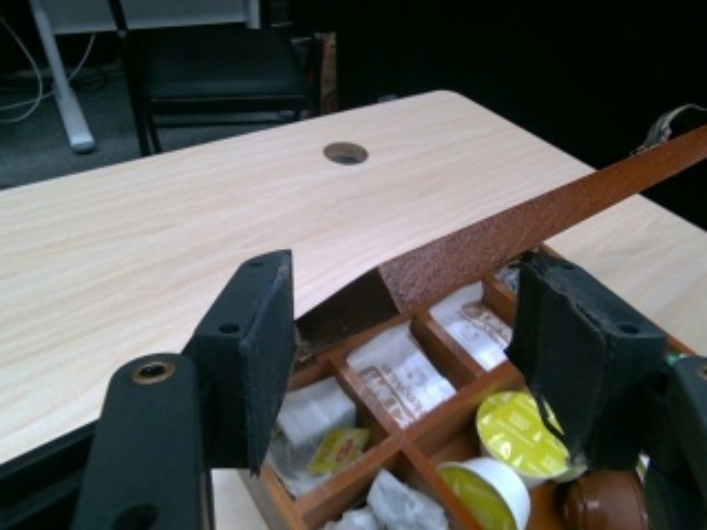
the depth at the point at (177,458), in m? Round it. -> 0.05
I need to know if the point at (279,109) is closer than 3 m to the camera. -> yes
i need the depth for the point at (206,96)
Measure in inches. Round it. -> 42
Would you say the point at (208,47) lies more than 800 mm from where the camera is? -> yes
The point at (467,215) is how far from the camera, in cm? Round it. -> 47
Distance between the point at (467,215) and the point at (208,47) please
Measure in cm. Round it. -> 104
